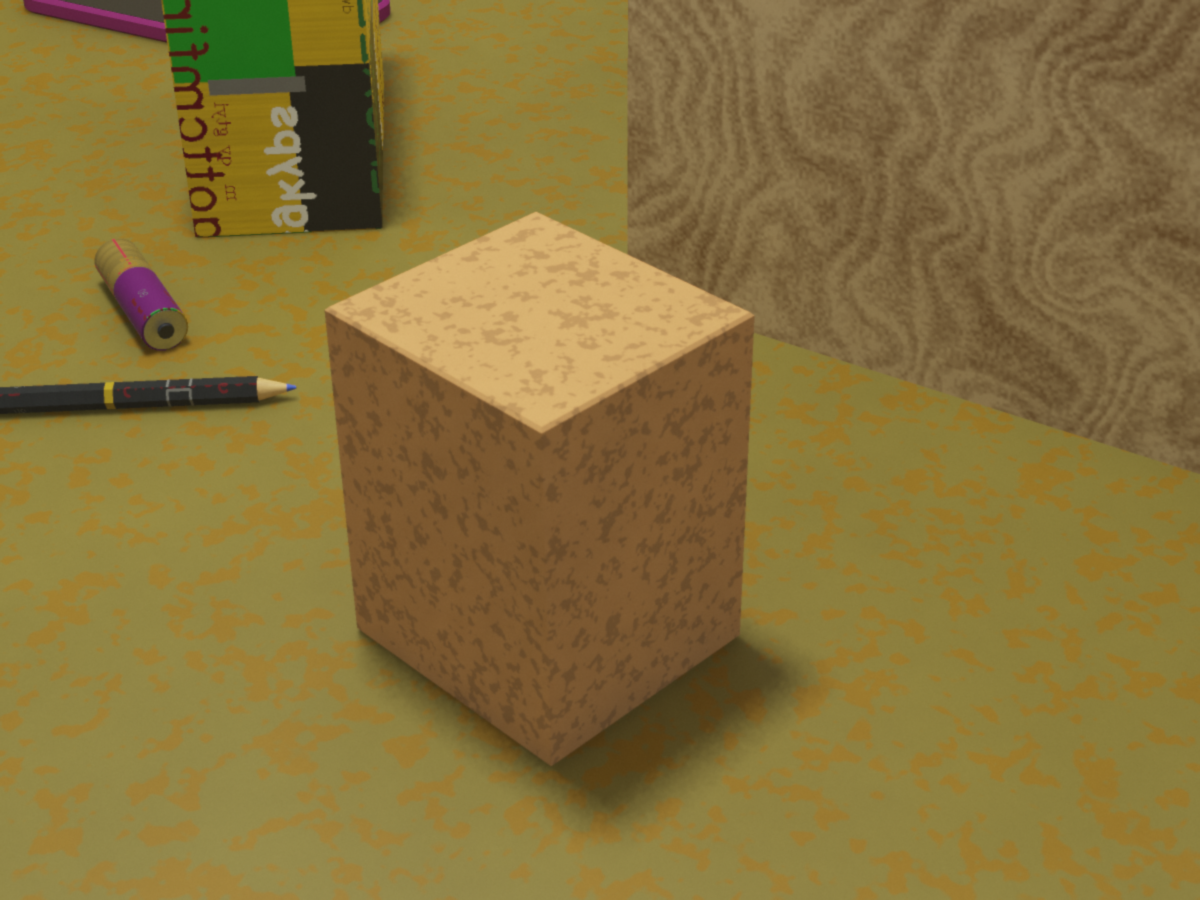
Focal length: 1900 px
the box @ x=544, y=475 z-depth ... 37.8 cm.
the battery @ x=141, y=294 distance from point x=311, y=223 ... 7.7 cm.
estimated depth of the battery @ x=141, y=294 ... 56.9 cm.
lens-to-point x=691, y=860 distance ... 40.0 cm.
